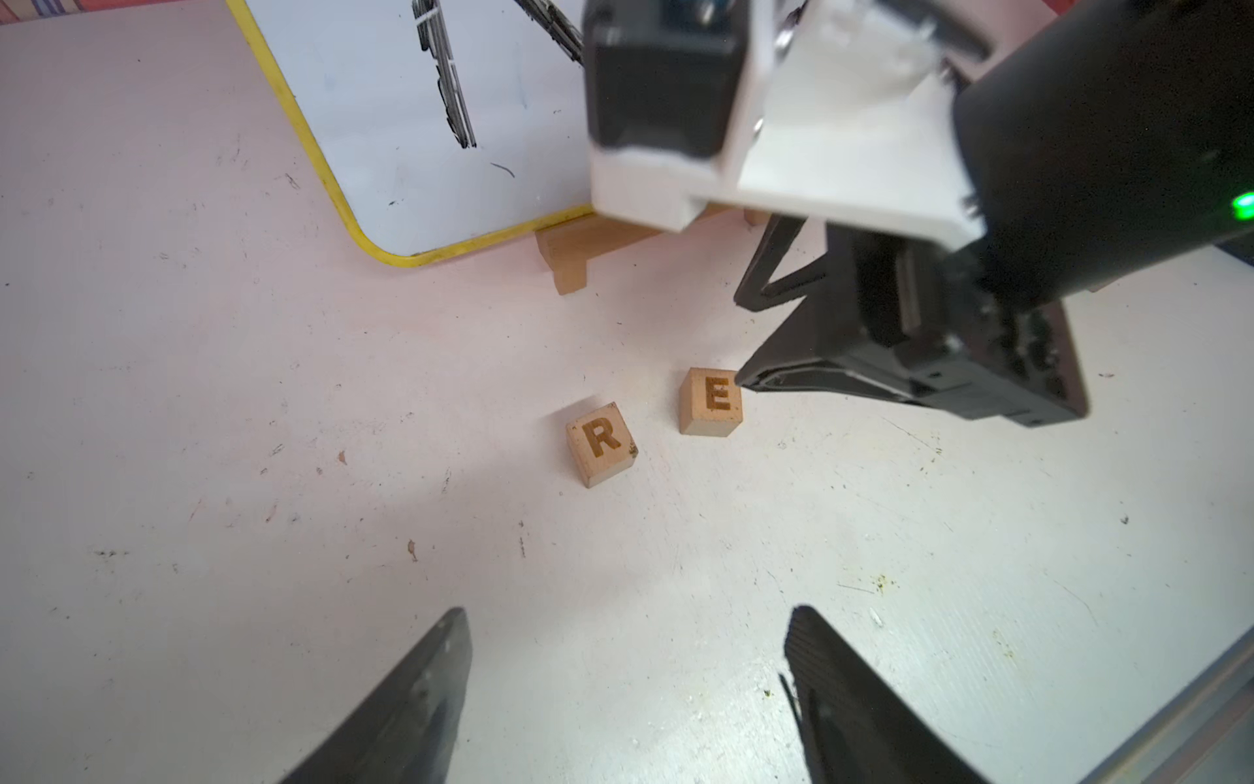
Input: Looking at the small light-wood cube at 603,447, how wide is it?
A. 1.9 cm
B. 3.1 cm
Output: B.
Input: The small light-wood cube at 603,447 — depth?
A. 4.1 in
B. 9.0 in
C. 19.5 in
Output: B.
